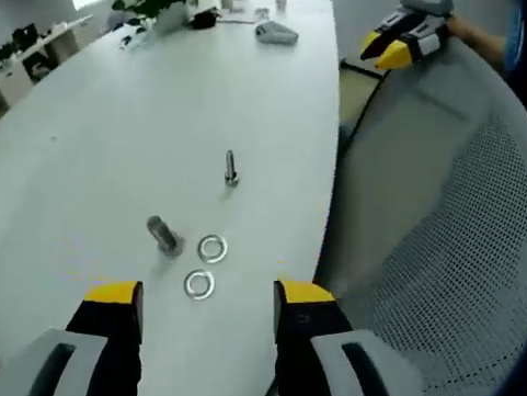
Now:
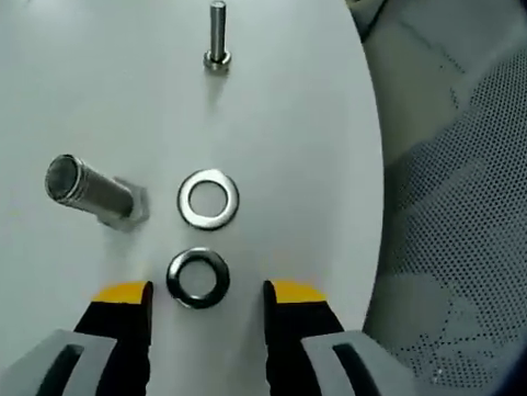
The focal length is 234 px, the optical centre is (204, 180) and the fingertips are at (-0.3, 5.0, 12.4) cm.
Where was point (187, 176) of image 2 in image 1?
[204, 237]
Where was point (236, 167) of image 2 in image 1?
[234, 238]
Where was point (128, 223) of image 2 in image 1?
[172, 253]
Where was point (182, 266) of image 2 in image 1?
[191, 281]
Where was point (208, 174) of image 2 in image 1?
[216, 238]
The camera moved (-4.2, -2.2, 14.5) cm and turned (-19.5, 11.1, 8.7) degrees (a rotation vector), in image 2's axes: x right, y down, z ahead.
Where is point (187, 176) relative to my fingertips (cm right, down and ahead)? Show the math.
Same point in image 1: (204, 237)
Lens distortion: small
Corrected for the turn = (204, 237) rotated by (19.5, -11.1, -8.7) degrees = (161, 159)
Shift in x = 161 - 187 = -26 px
Pixels from centre = 161 - 204 = -43 px
Depth = (focal length · move right - pixels from centre · move ahead) / shift = (234 · (-4.2) - (-43) · 14.5) / (-26) = (-982.8 - (-623.5)) / (-26) = -359.3 / (-26) = 13.8 cm
Right of the camera = (x - centre x) · depth / focal length = (187 - 204) · 13.8 / 234 = -1.0 cm
Down from the camera = (y - centre y) · depth / focal length = (176 - 180) · 13.8 / 234 = -0.2 cm
Offset = (right, down, depth) - fingertips = (-1.0, -0.2, 13.8) - (-0.3, 5.0, 12.4) = (-0.7, -5.2, 1.4) cm
Is that point where the fingertips would close? no
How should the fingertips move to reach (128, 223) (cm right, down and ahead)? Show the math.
Same point in image 1: (172, 253)
Lens distortion: too large to triangulate
Depth by eye ≈ 14.0 cm
Right of the camera ≈ -4.8 cm
Down from the camera ≈ 2.7 cm
Offset = (right, down, depth) - fingertips = (-4.8, 2.7, 14.0) - (-0.3, 5.0, 12.4) = (-4.5, -2.3, 1.6) cm
Is that point where the fingertips would close? no
